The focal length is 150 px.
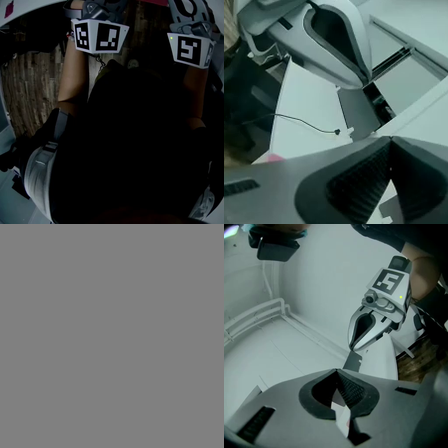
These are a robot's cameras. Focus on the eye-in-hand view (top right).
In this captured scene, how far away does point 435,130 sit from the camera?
83.5 centimetres

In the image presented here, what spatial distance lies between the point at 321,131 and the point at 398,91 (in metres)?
0.87

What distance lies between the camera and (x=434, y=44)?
42.88 inches

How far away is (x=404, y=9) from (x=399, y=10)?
3.40 inches

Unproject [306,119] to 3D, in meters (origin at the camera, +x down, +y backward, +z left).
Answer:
(0.041, -0.850, 0.153)

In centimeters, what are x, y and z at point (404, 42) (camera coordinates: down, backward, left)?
(-85.1, -158.7, -83.2)

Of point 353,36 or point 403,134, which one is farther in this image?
point 403,134

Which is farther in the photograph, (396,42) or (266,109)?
(396,42)

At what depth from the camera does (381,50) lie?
177.6 cm

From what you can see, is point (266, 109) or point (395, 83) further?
point (395, 83)

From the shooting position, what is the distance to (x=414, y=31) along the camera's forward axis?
1.35m

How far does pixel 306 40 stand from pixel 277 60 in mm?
1277

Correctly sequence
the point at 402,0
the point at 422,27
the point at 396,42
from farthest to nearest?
the point at 402,0, the point at 396,42, the point at 422,27

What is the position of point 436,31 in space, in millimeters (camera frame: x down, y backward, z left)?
(-792, -1134, -1002)

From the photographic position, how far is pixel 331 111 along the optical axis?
3.857ft

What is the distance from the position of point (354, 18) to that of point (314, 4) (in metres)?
0.04

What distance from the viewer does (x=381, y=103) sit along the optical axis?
1437mm

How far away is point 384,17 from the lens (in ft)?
6.31

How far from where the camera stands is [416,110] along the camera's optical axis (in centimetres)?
95.9

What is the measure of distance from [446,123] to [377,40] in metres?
1.62

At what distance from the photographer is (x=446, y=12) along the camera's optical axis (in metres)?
1.15

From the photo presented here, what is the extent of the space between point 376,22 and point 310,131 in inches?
87.20

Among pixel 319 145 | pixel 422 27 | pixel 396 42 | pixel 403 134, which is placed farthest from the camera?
pixel 396 42
